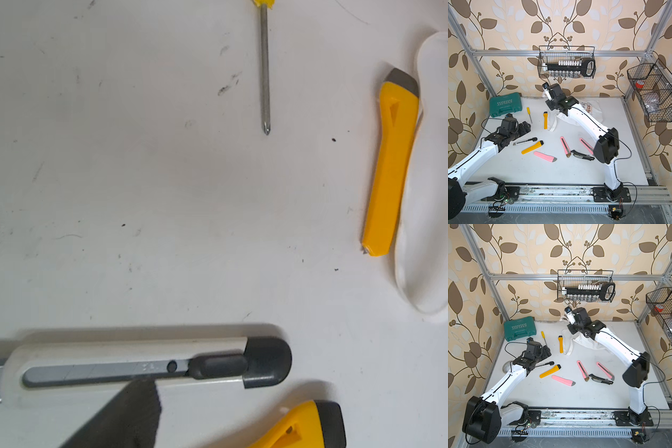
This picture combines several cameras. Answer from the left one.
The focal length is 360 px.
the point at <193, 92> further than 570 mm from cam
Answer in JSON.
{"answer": false}
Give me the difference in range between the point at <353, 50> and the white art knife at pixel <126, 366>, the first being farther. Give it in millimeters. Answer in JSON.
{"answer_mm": 70}
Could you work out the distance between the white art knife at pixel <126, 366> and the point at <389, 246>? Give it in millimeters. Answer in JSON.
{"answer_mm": 195}
